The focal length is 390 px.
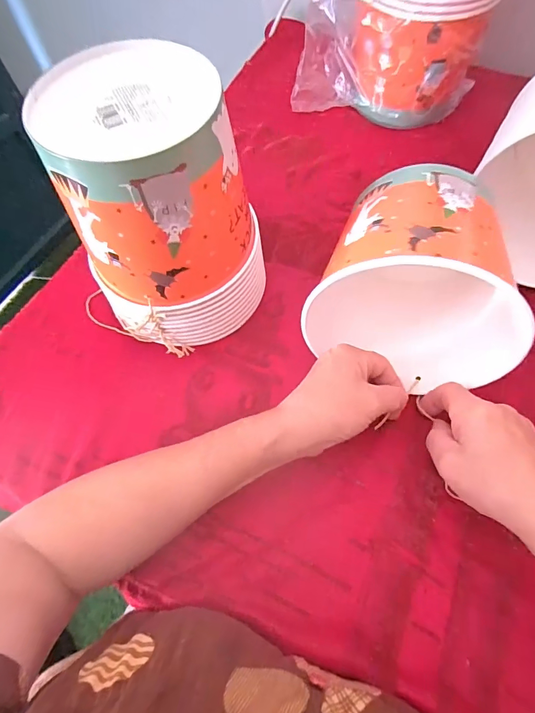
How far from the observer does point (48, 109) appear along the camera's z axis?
264 millimetres

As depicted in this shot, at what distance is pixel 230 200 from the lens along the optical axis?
30.3cm

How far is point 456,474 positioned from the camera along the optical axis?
27.8cm

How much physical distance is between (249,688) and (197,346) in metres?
0.28

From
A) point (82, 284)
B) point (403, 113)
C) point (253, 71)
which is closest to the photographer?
point (82, 284)

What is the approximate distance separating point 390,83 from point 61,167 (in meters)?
0.45

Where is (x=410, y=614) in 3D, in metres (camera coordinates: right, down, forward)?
(0.109, 0.195, 0.295)

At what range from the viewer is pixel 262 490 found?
1.082 ft

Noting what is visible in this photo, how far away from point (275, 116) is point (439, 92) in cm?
21.9

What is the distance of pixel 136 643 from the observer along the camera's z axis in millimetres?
231

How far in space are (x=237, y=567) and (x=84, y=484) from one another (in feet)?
0.44

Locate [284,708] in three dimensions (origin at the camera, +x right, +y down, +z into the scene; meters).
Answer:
(0.009, 0.195, 0.216)

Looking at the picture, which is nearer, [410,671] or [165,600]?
[410,671]

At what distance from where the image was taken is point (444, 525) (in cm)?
31.9

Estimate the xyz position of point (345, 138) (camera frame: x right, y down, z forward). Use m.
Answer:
(0.106, -0.300, 0.535)

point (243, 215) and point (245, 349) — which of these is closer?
point (243, 215)

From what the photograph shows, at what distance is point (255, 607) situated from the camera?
0.29 m

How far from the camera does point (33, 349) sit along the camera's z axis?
1.346 feet

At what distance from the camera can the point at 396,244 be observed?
10.36 inches

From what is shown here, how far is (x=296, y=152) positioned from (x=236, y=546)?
1.584 ft

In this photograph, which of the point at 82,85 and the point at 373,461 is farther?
the point at 373,461

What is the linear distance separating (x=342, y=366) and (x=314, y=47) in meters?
0.49

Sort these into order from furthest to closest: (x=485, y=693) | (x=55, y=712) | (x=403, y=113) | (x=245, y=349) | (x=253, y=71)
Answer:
1. (x=253, y=71)
2. (x=403, y=113)
3. (x=245, y=349)
4. (x=485, y=693)
5. (x=55, y=712)
